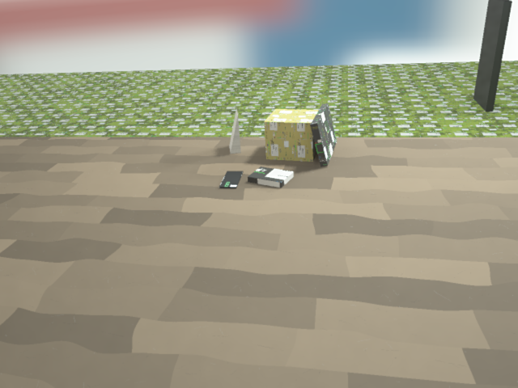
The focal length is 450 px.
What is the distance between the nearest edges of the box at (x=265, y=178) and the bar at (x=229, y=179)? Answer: 16 mm
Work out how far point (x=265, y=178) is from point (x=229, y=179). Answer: 70 mm
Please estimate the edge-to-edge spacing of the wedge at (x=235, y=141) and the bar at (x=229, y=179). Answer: 98 mm
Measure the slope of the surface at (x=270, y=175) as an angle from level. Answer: 1°
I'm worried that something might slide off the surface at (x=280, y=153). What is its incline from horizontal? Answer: 90°
